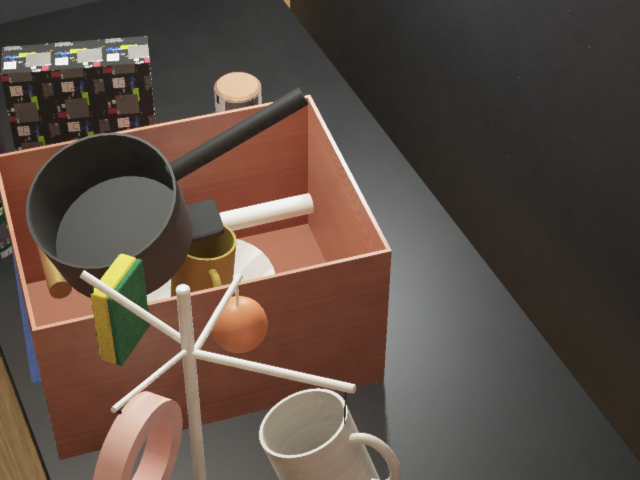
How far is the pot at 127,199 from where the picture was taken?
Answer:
1.6 metres.
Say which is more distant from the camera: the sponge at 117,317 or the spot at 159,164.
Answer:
The spot at 159,164, I'd say.
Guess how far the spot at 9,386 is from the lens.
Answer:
Roughly 2.6 metres from the viewpoint.
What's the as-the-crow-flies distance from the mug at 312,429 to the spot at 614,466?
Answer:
Around 0.4 metres, point to point.
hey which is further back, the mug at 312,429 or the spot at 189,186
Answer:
That's the spot at 189,186.
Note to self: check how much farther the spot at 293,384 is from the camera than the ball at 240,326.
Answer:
Roughly 0.3 metres farther from the camera.
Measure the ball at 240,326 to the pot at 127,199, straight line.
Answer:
Best guess: 0.3 metres.
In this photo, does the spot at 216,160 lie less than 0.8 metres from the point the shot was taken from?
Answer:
No
